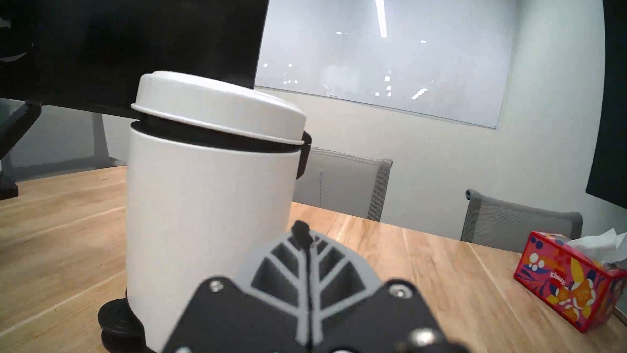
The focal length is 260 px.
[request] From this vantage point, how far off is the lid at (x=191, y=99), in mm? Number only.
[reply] 180
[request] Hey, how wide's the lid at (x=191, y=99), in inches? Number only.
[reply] 1.4
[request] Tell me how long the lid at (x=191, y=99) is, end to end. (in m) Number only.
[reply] 0.144
